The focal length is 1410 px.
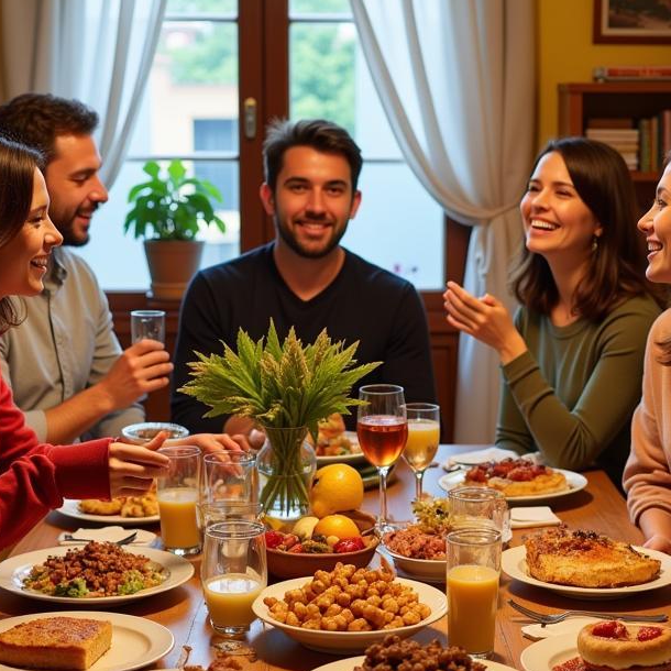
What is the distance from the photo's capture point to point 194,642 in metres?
1.81

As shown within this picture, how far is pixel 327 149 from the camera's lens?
350 cm

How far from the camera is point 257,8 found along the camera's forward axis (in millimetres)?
5183

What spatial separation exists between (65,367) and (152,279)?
1838 mm

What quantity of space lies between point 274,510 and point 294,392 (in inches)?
8.2

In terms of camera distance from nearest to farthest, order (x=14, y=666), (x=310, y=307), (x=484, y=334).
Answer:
(x=14, y=666), (x=484, y=334), (x=310, y=307)

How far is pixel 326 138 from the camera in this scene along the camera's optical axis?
11.4ft

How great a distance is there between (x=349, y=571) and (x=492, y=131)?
3.40m

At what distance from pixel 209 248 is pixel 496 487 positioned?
115 inches

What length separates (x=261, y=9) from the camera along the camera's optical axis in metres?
5.19

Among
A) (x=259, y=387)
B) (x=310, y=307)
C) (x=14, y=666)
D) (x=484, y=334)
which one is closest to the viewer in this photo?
(x=14, y=666)

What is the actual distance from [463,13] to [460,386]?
4.35 ft

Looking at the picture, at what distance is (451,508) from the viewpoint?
1.95 metres

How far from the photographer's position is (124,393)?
9.41 ft

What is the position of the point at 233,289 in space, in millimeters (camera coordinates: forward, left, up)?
(3542, 255, 114)

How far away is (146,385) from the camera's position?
9.19ft

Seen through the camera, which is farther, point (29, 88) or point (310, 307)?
point (29, 88)

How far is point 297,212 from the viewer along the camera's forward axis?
137 inches

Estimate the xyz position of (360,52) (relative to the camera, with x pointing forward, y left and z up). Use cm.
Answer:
(526, -9, 105)

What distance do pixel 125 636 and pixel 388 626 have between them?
0.34 metres

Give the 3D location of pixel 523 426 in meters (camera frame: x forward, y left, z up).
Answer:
(3.25, -0.43, -0.21)

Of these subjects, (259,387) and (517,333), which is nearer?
(259,387)

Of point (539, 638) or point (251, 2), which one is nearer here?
point (539, 638)
